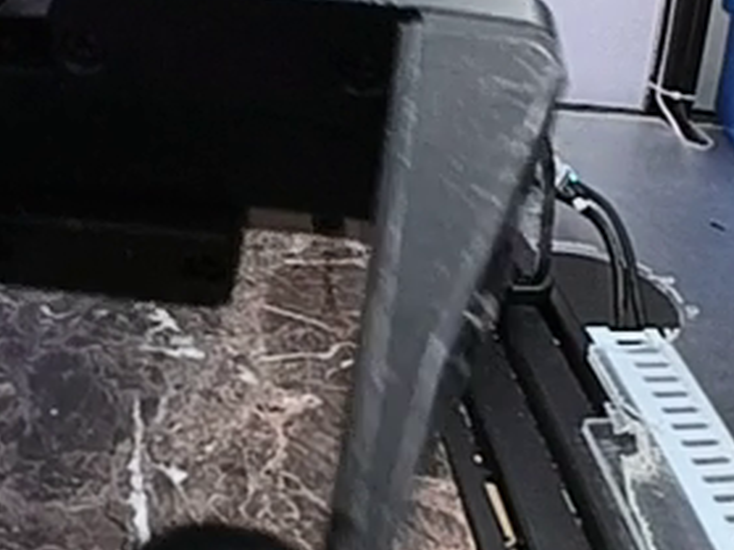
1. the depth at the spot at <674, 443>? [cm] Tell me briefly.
The range from the camera to the spot at <674, 443> is 35.3 centimeters.
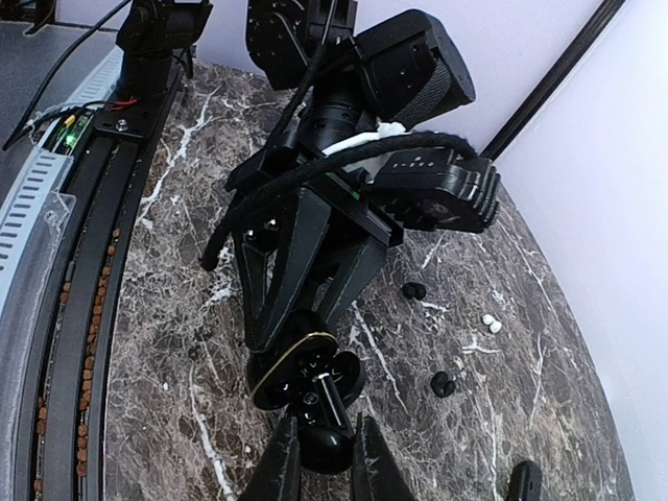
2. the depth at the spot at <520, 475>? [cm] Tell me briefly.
The range from the camera to the spot at <520, 475> is 27.4 centimeters.
